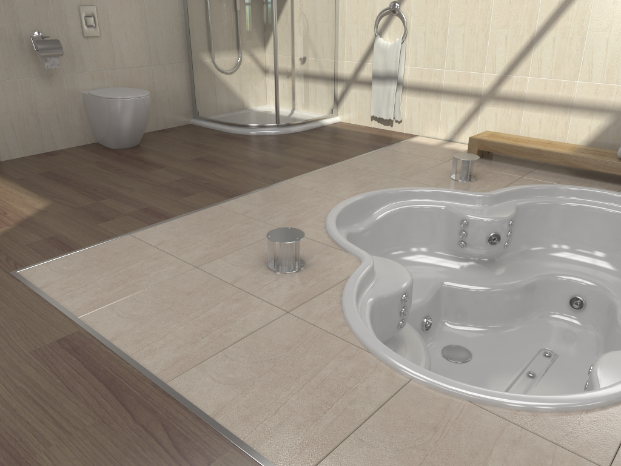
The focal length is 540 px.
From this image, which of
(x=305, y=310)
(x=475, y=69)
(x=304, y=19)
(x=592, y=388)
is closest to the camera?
(x=592, y=388)

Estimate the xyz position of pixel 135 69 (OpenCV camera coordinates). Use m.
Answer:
(-1.32, -1.24, 4.06)

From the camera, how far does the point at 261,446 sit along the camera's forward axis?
1273mm

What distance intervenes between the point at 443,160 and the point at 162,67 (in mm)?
2309

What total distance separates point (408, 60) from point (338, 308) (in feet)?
9.01

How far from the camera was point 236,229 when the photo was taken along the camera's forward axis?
248 cm

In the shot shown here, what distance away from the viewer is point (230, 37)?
3994 millimetres

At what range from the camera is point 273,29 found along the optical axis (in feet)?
12.9

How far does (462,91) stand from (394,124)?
632 mm

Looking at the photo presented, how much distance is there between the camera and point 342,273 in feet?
6.80

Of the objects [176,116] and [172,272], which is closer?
[172,272]

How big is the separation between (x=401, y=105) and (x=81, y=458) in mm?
3525

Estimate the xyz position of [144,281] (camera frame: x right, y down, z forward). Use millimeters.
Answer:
(-624, 181, 2023)

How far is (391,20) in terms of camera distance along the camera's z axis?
4.01m

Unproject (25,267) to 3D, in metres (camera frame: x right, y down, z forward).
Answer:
(-1.13, 0.14, 2.13)

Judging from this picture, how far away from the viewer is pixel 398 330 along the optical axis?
2.15m

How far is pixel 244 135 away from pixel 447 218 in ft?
6.28

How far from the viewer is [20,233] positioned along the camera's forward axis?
8.02 feet

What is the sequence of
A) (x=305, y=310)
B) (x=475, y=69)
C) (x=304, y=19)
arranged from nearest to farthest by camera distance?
(x=305, y=310) < (x=475, y=69) < (x=304, y=19)

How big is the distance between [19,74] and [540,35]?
3323 millimetres

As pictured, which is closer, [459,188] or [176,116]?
[459,188]

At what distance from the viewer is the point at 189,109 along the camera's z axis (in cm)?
452

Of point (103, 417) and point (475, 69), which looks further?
point (475, 69)
